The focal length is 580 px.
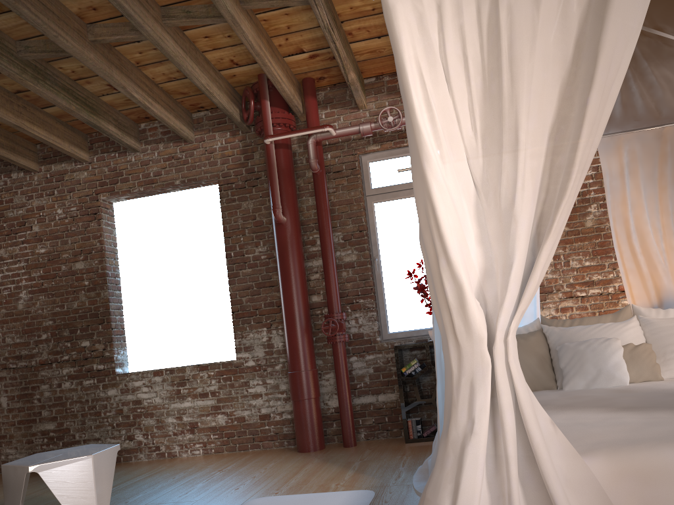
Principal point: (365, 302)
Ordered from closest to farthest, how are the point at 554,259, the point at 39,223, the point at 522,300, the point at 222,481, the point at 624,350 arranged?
the point at 522,300, the point at 624,350, the point at 222,481, the point at 554,259, the point at 39,223

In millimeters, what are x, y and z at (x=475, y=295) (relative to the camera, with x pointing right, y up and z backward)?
(347, 22, -1835)

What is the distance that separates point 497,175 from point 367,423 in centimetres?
388

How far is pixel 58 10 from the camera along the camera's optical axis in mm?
3917

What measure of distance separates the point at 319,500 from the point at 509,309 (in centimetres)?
220

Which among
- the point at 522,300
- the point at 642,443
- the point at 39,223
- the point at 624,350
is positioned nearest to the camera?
the point at 522,300

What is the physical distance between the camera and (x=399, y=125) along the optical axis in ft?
16.2

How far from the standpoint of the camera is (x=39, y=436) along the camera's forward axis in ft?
19.6

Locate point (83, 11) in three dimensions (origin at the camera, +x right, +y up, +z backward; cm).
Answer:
(-199, 205, -408)

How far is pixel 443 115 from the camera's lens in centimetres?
182

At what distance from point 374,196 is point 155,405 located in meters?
2.97

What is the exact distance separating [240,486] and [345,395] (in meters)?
1.34

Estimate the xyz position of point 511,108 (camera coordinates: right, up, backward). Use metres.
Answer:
(0.44, 0.59, -1.76)

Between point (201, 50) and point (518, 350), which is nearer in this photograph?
point (518, 350)

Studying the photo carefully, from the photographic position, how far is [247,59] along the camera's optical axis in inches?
194

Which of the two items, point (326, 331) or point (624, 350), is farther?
point (326, 331)

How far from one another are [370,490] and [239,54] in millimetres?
3628

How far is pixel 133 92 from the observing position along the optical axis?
4748mm

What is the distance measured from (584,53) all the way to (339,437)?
4.25m

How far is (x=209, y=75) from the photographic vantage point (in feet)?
15.9

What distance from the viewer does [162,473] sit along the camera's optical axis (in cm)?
500

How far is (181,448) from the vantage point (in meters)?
5.68

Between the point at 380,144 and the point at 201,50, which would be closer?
the point at 201,50
